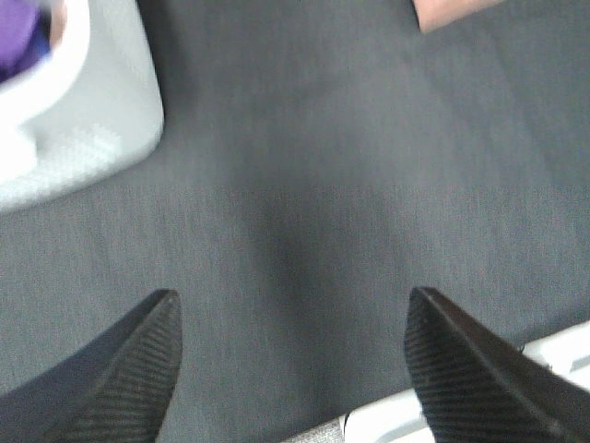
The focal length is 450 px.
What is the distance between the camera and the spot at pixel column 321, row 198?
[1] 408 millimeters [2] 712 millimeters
[1] 408 millimeters

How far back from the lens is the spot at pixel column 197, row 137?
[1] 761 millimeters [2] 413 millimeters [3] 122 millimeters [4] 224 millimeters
[2] 413 millimeters

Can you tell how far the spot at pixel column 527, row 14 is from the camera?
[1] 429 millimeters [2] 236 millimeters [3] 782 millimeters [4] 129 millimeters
[1] 429 millimeters

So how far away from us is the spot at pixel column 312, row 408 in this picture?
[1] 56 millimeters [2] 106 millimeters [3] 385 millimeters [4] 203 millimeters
[3] 385 millimeters

